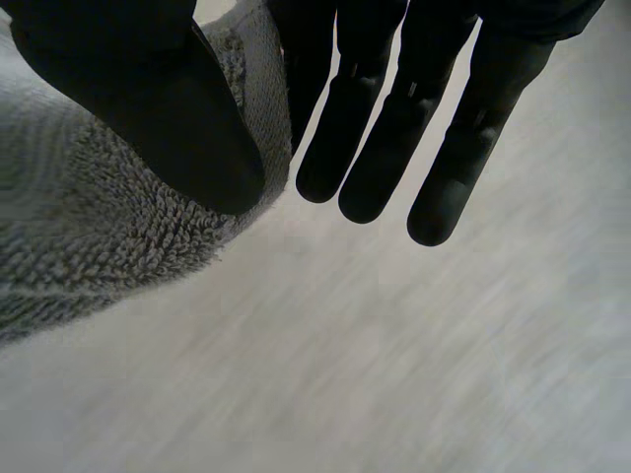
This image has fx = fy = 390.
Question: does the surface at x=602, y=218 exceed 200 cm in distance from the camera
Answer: no

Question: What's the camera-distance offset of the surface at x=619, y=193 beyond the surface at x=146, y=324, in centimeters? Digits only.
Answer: 39.5

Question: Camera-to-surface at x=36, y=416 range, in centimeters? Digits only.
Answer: 41.9

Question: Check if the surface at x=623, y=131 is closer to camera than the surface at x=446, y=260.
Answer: no

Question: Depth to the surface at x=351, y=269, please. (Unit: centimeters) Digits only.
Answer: 59.2

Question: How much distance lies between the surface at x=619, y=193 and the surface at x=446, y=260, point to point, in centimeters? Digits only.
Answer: 53.5

